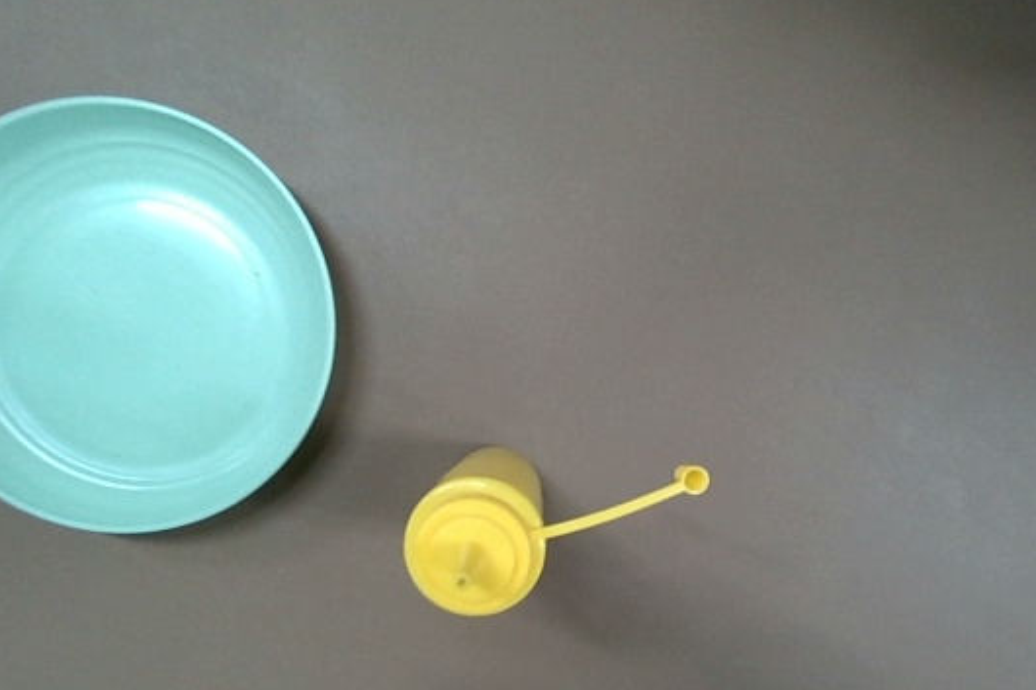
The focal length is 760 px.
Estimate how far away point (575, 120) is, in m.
0.38
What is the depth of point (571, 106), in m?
0.38
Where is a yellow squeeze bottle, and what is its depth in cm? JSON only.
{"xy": [477, 534], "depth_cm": 24.2}
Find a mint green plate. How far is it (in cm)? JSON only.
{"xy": [141, 313], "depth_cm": 36.8}
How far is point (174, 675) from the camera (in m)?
0.39
